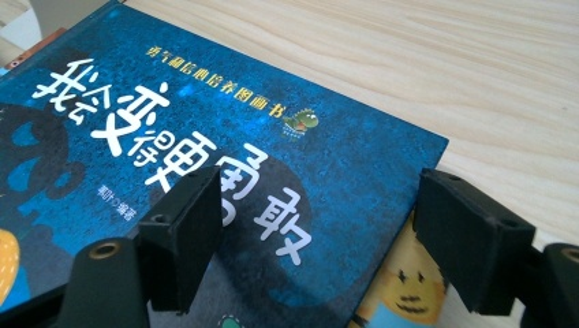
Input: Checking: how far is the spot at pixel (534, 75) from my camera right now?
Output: About 16.2 centimetres.
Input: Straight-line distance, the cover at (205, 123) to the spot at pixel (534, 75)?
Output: About 17.7 centimetres.
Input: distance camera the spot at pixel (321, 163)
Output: About 10.1 centimetres.
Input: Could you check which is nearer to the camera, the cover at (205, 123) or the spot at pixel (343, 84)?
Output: The cover at (205, 123).
